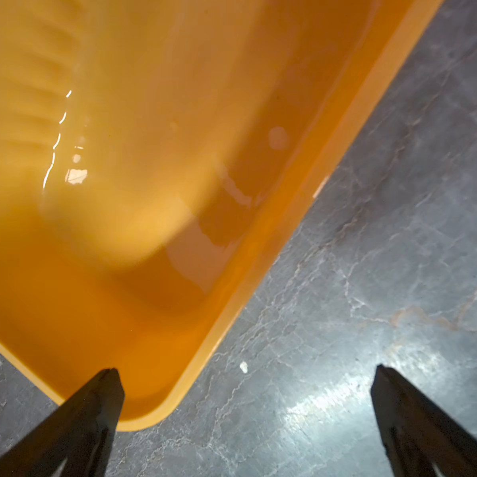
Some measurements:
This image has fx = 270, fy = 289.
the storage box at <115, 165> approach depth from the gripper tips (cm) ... 10.3
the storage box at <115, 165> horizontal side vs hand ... left
